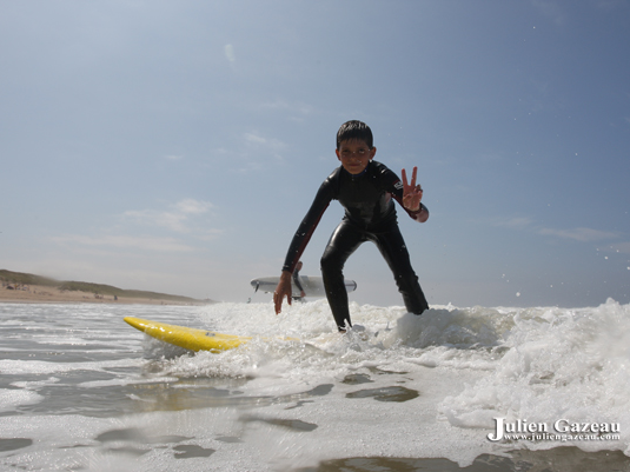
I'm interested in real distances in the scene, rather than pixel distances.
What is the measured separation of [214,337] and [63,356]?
4.26ft

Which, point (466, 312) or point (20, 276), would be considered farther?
point (20, 276)

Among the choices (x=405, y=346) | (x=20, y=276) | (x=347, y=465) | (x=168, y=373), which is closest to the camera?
(x=347, y=465)

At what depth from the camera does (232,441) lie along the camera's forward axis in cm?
138

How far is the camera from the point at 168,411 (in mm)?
1730

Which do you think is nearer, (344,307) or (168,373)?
(168,373)

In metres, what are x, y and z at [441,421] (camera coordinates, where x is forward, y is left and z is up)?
(1.52, -0.48, -0.70)

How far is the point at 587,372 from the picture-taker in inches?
75.2

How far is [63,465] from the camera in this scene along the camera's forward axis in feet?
3.90

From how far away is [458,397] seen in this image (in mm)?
1670

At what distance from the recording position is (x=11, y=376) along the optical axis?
2.51 metres

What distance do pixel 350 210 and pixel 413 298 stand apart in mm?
994

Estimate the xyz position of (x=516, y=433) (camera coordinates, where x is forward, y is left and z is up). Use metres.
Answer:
(1.37, -0.68, -0.67)

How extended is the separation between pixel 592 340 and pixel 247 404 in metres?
1.79

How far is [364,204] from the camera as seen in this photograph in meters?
3.63

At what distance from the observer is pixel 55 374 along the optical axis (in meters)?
2.59

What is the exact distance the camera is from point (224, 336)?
3436 millimetres

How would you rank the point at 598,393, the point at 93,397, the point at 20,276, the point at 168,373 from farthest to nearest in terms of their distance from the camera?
1. the point at 20,276
2. the point at 168,373
3. the point at 93,397
4. the point at 598,393

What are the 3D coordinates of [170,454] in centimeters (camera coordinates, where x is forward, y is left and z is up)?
(126, 45, -69)

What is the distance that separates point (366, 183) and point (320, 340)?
1.42 meters

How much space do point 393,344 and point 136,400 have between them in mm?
2085

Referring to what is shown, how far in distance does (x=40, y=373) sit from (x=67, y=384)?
482 millimetres

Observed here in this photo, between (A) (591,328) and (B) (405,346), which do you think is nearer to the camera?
(A) (591,328)
